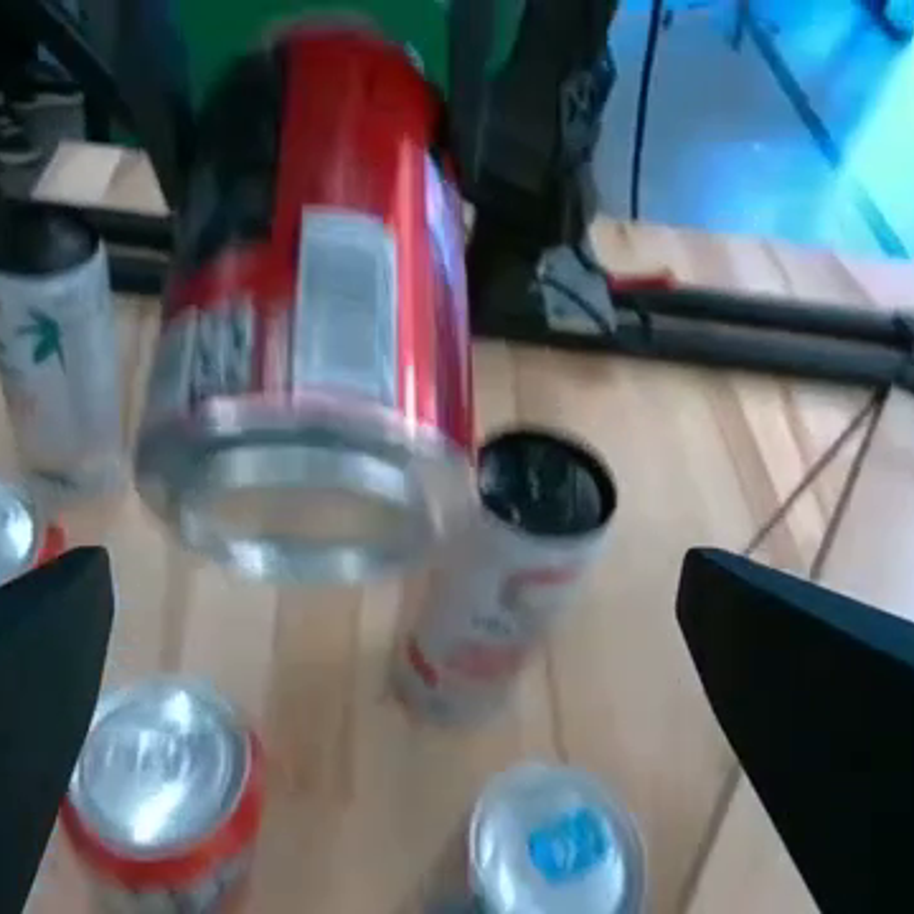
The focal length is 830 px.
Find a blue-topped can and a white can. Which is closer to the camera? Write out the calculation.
Blue-topped can: pixel (554, 839), depth ~ 23.6 cm
White can: pixel (514, 559), depth ~ 29.1 cm
Depths: 23.6 < 29.1
Closer to the camera: blue-topped can
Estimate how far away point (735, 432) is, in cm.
55.9
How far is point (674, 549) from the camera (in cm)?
48.4
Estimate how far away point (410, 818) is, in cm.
36.3
